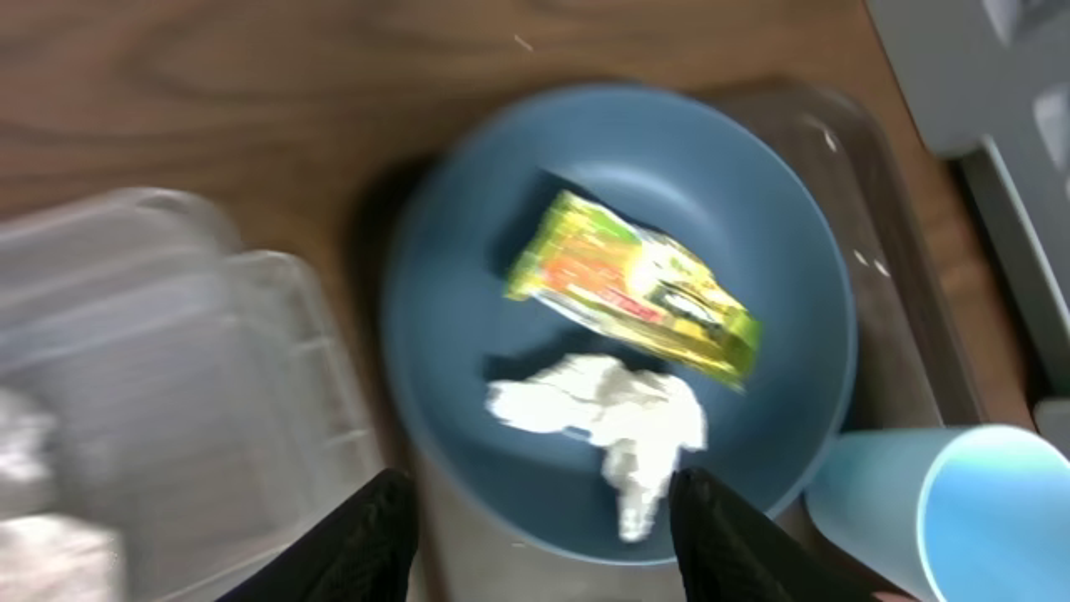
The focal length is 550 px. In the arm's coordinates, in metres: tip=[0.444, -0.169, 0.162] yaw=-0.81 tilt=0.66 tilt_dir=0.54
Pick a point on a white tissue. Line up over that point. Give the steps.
White tissue: pixel (637, 408)
Spot straight below the gripper: (480, 439)
Offset right in the image ≈ 0.066 m
Offset up in the image ≈ 0.014 m
Image right, in the arm's axes = (cos(yaw), sin(yaw)) = (cos(-0.81), sin(-0.81)) = (0.689, -0.724)
Image up, in the arm's axes = (-sin(yaw), cos(yaw)) = (0.724, 0.689)
Move = offset right × image right + offset up × image up = 0.066 × (0.689, -0.724) + 0.014 × (0.724, 0.689) = (0.056, -0.038) m
Goal = tip + move = (0.444, -0.169) + (0.056, -0.038) = (0.500, -0.207) m
Length of the move = √(0.056² + (-0.038)²) = 0.068 m
Lined up already (within 0.02 m)? 0.068 ≥ 0.02, so no
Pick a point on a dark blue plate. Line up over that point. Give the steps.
Dark blue plate: pixel (626, 142)
Spot straight below the gripper: (480, 439)
Offset right in the image ≈ 0.066 m
Offset up in the image ≈ 0.142 m
Image right, in the arm's axes = (cos(yaw), sin(yaw)) = (cos(-0.81), sin(-0.81)) = (0.689, -0.724)
Image up, in the arm's axes = (-sin(yaw), cos(yaw)) = (0.724, 0.689)
Move = offset right × image right + offset up × image up = 0.066 × (0.689, -0.724) + 0.142 × (0.724, 0.689) = (0.148, 0.050) m
Goal = tip + move = (0.444, -0.169) + (0.148, 0.050) = (0.592, -0.119) m
Length of the move = √(0.148² + 0.050²) = 0.156 m
Lined up already (within 0.02 m)? 0.156 ≥ 0.02, so no
